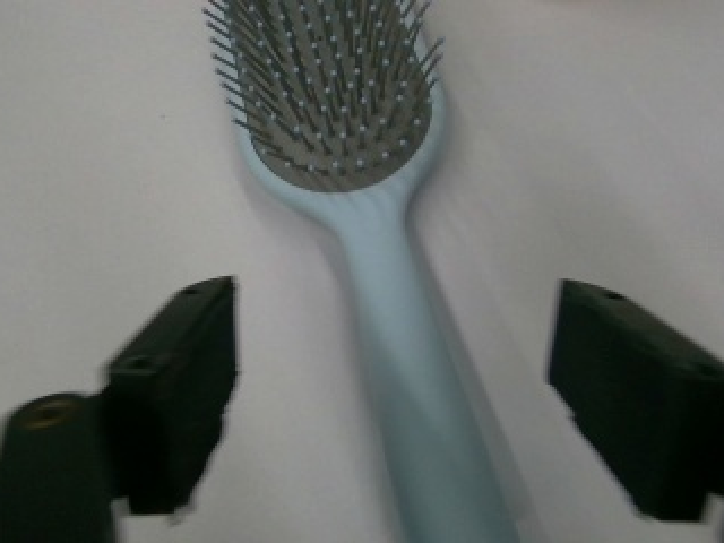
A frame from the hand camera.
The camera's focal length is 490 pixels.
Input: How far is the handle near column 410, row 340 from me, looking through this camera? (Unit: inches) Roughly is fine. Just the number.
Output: 6
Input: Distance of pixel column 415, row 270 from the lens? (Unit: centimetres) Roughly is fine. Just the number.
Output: 16
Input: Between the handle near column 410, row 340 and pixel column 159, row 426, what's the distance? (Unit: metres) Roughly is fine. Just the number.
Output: 0.10
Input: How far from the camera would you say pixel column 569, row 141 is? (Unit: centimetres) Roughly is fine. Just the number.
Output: 18
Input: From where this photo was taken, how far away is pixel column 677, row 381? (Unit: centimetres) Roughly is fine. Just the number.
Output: 7
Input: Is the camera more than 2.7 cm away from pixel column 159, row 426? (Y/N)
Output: Y
